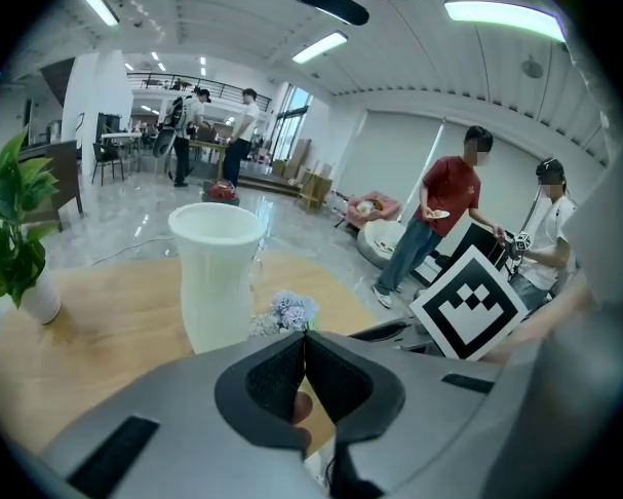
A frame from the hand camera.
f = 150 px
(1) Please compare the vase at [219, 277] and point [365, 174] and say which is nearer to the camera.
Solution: The vase at [219, 277]
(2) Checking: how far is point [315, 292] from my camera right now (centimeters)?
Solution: 44.3 centimeters
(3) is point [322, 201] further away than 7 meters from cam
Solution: No
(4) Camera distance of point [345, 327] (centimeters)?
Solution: 36.8 centimeters
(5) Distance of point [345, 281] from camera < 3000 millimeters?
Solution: Yes
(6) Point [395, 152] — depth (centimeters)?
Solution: 244.7 centimeters
